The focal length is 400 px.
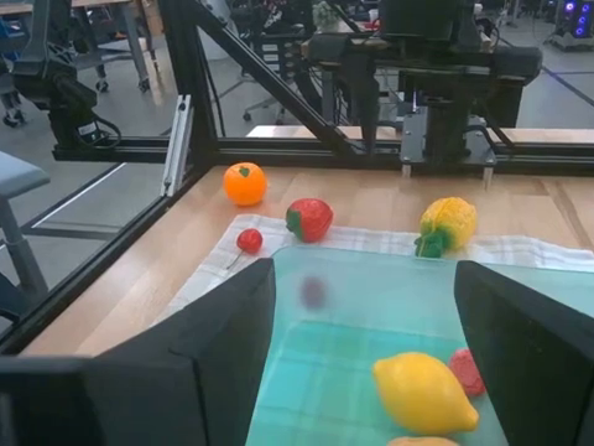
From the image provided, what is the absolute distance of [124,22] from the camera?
14.888 ft

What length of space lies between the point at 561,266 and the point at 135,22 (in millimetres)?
5230

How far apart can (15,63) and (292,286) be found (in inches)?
23.71

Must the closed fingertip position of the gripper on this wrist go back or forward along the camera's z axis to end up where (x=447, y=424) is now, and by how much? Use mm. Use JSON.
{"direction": "forward", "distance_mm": 108}

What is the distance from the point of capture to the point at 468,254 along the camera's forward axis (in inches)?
14.67

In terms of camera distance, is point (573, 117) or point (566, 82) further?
point (566, 82)

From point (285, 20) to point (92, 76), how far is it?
335.5cm

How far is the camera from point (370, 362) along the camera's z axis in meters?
0.282

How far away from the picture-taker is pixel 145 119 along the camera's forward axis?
350.4cm

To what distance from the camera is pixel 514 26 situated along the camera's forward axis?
16.189 feet

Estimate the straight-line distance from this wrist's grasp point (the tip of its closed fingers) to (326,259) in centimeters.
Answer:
18.8

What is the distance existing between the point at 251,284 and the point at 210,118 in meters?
0.551

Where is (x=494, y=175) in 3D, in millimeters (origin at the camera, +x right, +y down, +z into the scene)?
(268, -65, 522)

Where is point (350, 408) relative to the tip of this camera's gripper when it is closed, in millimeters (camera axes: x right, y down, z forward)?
(17, 101, 147)

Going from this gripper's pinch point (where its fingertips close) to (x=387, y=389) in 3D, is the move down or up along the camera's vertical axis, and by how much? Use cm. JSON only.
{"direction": "down", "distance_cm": 8.0}

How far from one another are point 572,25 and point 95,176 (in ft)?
18.112

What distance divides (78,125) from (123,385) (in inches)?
29.15

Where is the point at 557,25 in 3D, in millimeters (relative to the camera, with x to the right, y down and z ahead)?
(3261, -2471, 4725)

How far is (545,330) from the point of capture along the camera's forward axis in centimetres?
6.4

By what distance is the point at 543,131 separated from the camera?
0.618 metres

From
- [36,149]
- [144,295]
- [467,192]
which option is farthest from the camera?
[36,149]

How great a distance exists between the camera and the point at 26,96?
65.5cm

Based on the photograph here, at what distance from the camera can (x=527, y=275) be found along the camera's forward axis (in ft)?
0.841

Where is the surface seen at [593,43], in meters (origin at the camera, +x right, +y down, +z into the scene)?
(3.781, -2.282, 4.781)

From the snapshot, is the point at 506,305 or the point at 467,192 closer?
the point at 506,305

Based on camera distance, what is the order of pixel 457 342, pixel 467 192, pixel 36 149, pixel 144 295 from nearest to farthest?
pixel 457 342, pixel 144 295, pixel 467 192, pixel 36 149

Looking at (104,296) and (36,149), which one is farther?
(36,149)
